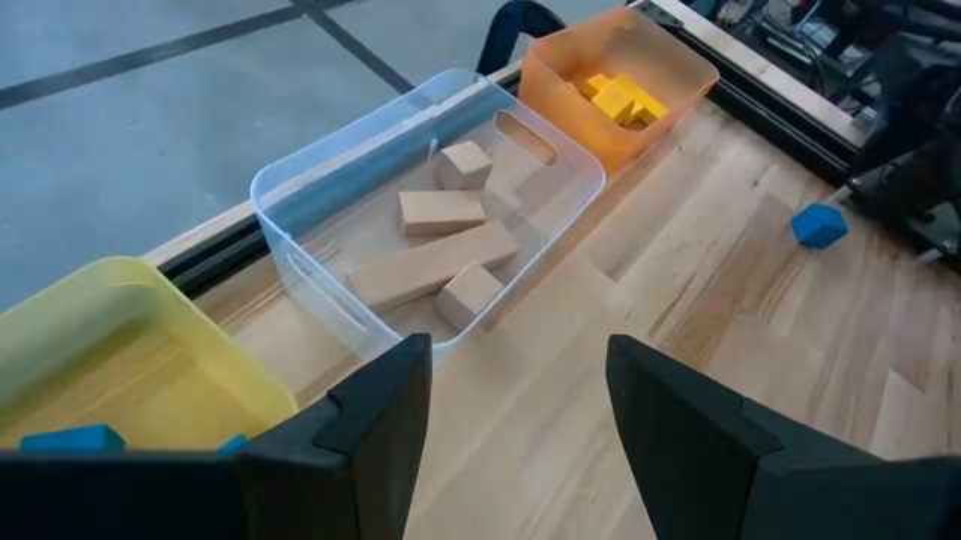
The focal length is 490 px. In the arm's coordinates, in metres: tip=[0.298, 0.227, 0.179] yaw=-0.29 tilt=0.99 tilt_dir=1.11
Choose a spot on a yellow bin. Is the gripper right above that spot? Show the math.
Yellow bin: pixel (135, 360)
Going straight down, the gripper lands at: (417, 508)
Offset right in the picture ~ -0.159 m
Offset up in the picture ~ 0.065 m
Picture right, in the arm's axes = (cos(yaw), sin(yaw)) = (cos(-0.29), sin(-0.29)) = (0.958, -0.286)
Picture up, in the arm's axes = (-sin(yaw), cos(yaw)) = (0.286, 0.958)
Move = offset right * picture right + offset up * picture up = -0.159 * (0.958, -0.286) + 0.065 * (0.286, 0.958) = (-0.134, 0.108) m
Goal = tip + move = (0.298, 0.227) + (-0.134, 0.108) = (0.164, 0.335) m
Distance to move = sqrt((-0.134)**2 + 0.108**2) = 0.172 m
Lined up (within 0.02 m)? 0.172 >= 0.02, so no
